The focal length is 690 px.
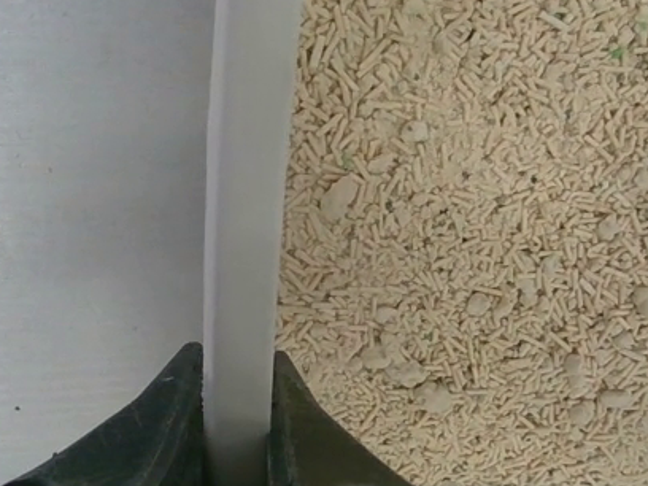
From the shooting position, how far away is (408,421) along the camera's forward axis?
0.23m

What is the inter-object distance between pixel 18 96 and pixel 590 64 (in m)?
0.15

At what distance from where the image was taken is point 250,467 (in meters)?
0.10

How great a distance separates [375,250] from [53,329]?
3.77 inches

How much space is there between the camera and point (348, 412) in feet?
0.71

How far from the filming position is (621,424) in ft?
0.85

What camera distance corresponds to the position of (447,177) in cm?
19.5

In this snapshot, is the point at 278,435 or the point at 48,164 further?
the point at 48,164

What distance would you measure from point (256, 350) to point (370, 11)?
99 mm

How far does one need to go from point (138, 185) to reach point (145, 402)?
0.304 feet

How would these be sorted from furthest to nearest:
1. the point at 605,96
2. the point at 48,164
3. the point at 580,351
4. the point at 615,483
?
the point at 615,483 > the point at 580,351 > the point at 605,96 > the point at 48,164

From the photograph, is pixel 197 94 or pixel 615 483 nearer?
pixel 197 94

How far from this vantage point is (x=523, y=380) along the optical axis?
23.5 centimetres

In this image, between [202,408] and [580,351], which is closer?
[202,408]

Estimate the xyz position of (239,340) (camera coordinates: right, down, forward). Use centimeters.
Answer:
(-1.3, 1.5, 10.5)

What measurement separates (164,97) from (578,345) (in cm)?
15.8

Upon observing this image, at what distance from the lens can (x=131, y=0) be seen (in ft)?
0.55

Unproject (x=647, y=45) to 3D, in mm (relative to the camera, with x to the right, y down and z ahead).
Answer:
(88, -54, 200)

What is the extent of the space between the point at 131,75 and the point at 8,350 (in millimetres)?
87

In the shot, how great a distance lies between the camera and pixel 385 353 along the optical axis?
212 mm

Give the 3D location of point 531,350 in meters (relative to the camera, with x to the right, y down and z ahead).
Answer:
(0.068, 0.036, 0.231)

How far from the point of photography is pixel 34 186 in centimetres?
17.7

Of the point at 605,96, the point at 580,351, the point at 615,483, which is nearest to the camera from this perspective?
the point at 605,96
